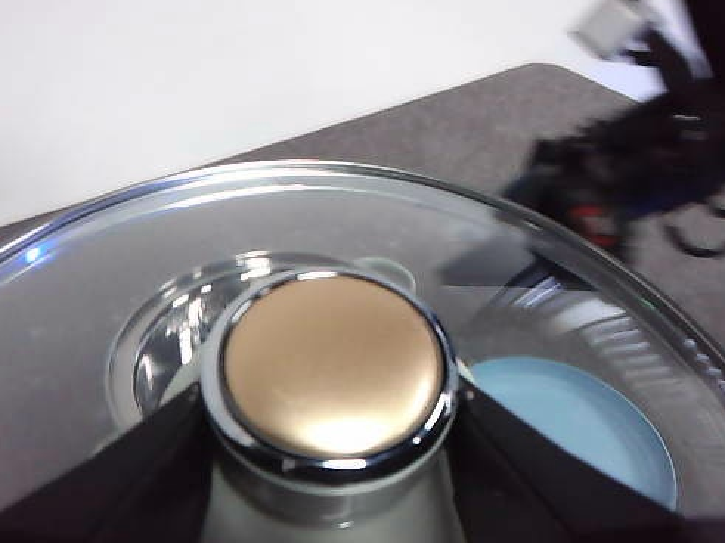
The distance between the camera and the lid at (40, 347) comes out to 19.3 centimetres.
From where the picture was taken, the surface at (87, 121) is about 82.6 centimetres away.
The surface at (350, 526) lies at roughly 10.6 centimetres from the camera.
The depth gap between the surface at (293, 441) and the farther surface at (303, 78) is 88.7 centimetres.
